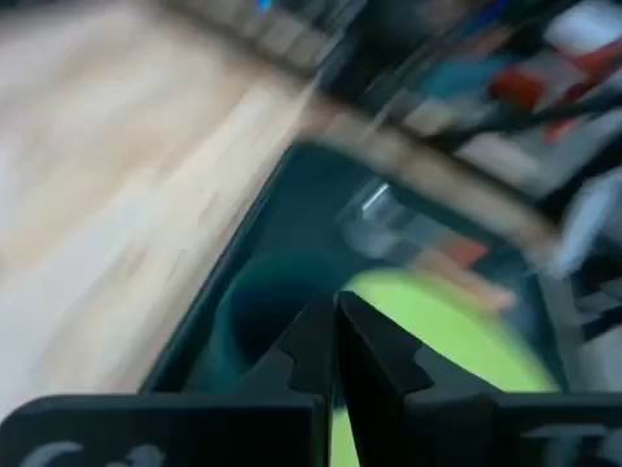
What depth does the camera see the spot at <293, 341> at? A rough figure will do.
Answer: The depth is 8cm.
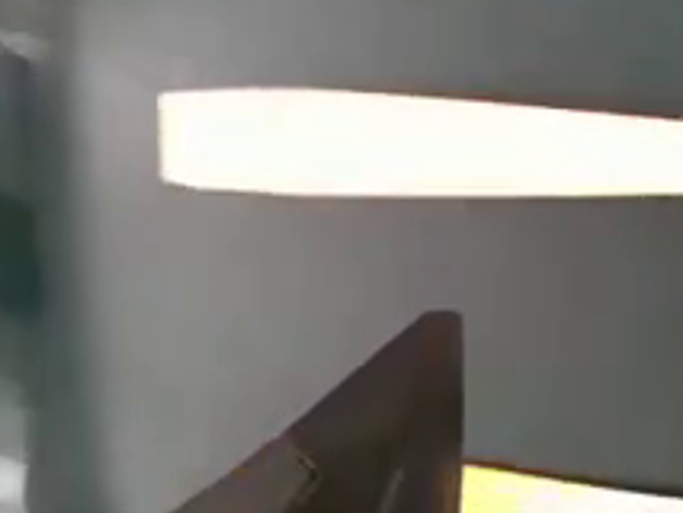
What depth does the camera see the spot at <8, 424> at? A rough figure will do.
Answer: The depth is 26cm.
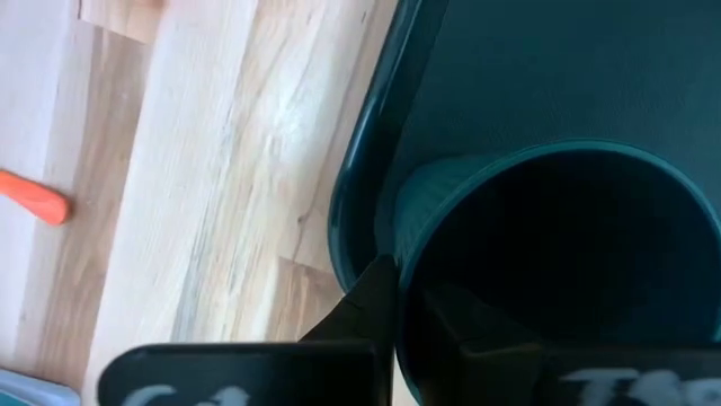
What depth does the camera see the spot at <304, 25> at? A rough figure will do.
Answer: The depth is 18cm.
